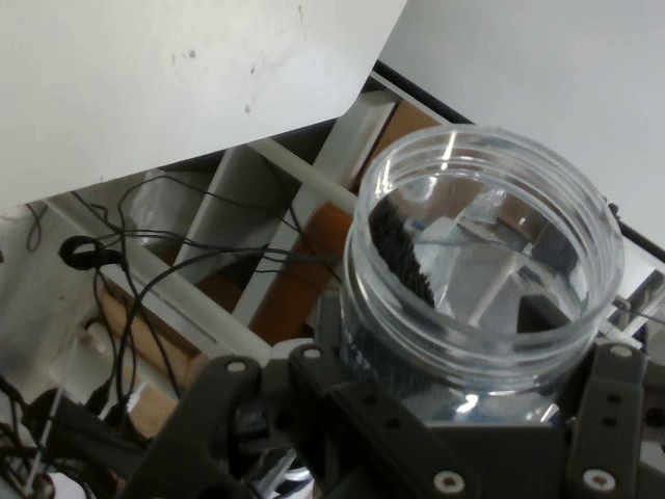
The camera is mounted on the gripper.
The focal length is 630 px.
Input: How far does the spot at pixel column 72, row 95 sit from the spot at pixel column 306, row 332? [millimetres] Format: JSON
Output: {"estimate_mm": 1116}
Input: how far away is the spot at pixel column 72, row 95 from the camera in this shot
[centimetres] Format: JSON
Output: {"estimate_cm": 40.4}
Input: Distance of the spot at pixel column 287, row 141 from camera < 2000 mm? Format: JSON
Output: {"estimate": true}
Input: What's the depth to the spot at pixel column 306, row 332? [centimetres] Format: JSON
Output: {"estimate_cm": 147.5}
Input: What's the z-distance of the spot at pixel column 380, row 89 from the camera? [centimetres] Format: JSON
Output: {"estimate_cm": 137.5}
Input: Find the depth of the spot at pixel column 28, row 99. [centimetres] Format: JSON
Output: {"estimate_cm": 37.6}
